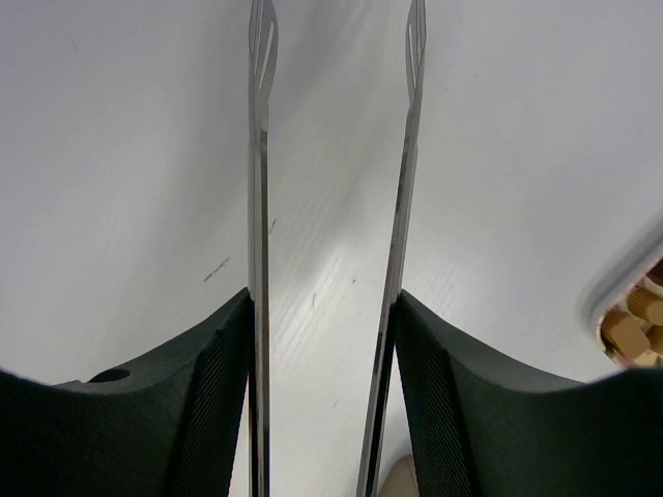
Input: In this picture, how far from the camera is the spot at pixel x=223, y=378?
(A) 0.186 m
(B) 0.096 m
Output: (B)
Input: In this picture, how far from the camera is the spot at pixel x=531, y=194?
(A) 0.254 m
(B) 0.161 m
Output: (A)
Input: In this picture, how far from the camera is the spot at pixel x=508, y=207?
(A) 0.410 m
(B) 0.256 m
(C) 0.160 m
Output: (B)
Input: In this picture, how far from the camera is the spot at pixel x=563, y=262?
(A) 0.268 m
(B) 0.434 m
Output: (A)
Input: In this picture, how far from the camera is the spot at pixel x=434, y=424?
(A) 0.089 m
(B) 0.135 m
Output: (A)
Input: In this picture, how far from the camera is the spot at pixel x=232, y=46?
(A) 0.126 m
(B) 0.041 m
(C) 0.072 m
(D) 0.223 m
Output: (D)
